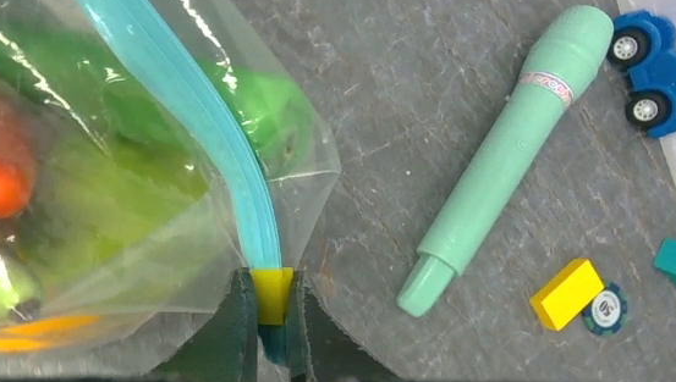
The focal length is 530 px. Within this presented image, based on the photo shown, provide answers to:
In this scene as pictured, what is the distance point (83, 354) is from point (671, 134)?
45.5 centimetres

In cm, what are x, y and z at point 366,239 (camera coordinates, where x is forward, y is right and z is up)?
(33.8, 1.7, -3.1)

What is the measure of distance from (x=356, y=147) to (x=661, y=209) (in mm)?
258

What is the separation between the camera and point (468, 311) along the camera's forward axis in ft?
1.19

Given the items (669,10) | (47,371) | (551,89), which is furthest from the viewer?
(669,10)

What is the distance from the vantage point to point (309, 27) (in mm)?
337

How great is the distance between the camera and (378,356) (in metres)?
0.34

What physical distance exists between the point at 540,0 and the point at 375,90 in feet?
0.50

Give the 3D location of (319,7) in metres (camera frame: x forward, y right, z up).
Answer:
(0.340, -0.013, 0.115)

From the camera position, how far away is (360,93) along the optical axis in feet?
1.13

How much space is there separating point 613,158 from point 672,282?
0.11m

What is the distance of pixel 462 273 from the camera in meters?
0.36

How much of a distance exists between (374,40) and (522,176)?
0.423 feet

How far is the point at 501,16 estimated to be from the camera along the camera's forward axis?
0.39 metres

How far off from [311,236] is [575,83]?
0.20 metres

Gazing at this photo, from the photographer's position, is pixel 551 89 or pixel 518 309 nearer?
pixel 551 89

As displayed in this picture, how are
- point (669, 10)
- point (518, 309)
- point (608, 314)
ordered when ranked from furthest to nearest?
1. point (669, 10)
2. point (608, 314)
3. point (518, 309)

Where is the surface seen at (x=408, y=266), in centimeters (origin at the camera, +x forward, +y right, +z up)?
(34.8, 4.5, -5.0)

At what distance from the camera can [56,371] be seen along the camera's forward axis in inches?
10.33

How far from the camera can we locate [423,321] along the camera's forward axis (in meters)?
0.35

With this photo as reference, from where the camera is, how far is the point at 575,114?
41.0 cm

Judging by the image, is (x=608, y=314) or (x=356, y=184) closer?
(x=356, y=184)

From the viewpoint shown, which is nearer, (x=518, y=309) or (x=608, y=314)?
(x=518, y=309)
